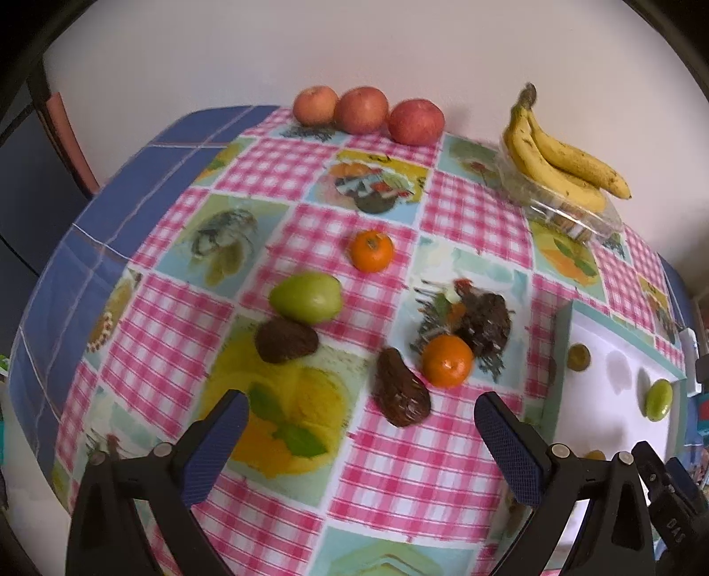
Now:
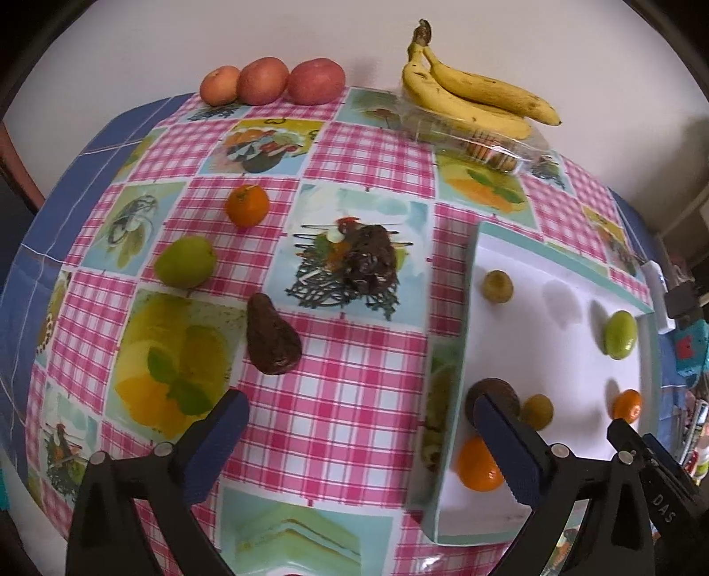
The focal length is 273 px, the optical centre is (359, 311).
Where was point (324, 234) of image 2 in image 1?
[442, 292]
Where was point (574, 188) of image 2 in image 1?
[632, 257]
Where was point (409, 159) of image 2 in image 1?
[509, 224]
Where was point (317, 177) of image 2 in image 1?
[433, 231]
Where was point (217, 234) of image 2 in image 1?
[332, 273]
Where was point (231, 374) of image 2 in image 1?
[351, 421]
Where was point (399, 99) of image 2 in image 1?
[499, 159]
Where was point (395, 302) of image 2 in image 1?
[501, 366]
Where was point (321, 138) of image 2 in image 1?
[429, 187]
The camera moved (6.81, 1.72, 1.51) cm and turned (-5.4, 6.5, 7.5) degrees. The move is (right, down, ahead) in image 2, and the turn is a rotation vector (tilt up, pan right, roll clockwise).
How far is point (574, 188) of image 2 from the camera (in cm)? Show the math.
Match in image 1: (632, 257)
Lens distortion: too large to triangulate
Depth ≈ 28.9 cm
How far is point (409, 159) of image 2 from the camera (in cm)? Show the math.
Match in image 1: (509, 224)
Lens distortion: too large to triangulate
Depth ≈ 24.5 cm
